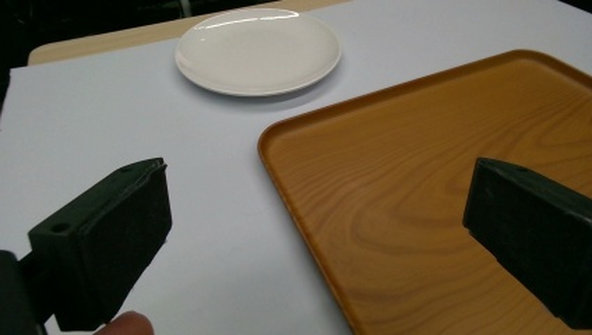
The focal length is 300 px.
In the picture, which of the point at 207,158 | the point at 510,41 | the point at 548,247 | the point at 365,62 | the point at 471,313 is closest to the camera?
the point at 548,247

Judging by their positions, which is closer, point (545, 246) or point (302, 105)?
point (545, 246)

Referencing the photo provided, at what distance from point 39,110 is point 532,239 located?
0.406m

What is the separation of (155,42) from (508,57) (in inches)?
17.66

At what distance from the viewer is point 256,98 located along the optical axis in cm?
32.8

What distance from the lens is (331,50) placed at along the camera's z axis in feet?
1.215

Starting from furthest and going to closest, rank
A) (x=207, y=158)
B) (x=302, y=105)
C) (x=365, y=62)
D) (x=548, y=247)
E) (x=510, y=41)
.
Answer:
1. (x=510, y=41)
2. (x=365, y=62)
3. (x=302, y=105)
4. (x=207, y=158)
5. (x=548, y=247)

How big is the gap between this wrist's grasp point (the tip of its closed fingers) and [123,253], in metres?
0.067

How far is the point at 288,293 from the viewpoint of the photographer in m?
0.199

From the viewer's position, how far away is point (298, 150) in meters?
0.276

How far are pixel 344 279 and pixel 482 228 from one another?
0.130 meters

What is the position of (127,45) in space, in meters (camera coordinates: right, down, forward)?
(-0.238, -0.173, 0.425)

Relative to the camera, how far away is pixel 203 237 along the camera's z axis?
0.223m

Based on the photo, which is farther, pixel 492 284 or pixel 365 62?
pixel 365 62

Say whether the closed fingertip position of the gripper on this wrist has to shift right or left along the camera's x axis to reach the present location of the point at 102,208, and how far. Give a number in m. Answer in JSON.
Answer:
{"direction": "left", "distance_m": 0.052}

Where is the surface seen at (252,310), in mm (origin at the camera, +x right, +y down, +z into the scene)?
(-28, 91, 191)

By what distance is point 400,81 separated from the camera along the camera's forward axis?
34.8cm

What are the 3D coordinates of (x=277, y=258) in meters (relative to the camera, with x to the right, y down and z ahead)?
(-0.013, 0.064, 0.214)

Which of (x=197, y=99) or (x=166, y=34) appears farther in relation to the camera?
(x=166, y=34)

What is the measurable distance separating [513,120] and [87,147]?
0.414 metres

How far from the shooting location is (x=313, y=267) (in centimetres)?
21.1

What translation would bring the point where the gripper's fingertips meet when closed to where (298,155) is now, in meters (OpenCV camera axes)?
(-0.008, -0.013, 0.160)

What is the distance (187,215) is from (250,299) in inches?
3.24

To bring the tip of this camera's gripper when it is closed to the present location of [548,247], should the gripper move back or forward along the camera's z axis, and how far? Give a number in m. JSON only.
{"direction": "back", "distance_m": 0.043}

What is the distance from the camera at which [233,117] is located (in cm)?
30.7

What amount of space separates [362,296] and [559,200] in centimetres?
14.9

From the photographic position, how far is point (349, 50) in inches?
15.25
